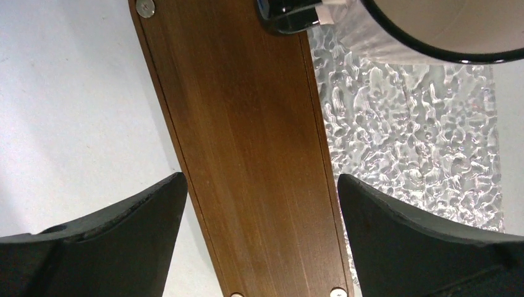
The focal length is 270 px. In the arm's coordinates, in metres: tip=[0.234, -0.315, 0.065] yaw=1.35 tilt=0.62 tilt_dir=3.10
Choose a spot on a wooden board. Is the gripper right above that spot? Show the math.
Wooden board: at (247, 154)
Spot straight below the gripper: (266, 166)
Error right in the image: about -0.013 m
Error up in the image: about 0.007 m
Image right, in the arm's axes = (cos(yaw), sin(yaw)) = (cos(1.35), sin(1.35)) = (0.219, 0.976)
Image up, in the arm's axes = (-sin(yaw), cos(yaw)) = (-0.976, 0.219)
Move = error right * image right + error up * image up = -0.013 * (0.219, 0.976) + 0.007 * (-0.976, 0.219) = (-0.010, -0.011) m
Goal = tip + move = (0.234, -0.315) + (-0.010, -0.011) = (0.224, -0.326) m
Length of the move = sqrt((-0.010)^2 + (-0.011)^2) = 0.015 m
Lined up (within 0.02 m)? 0.015 < 0.02, so yes
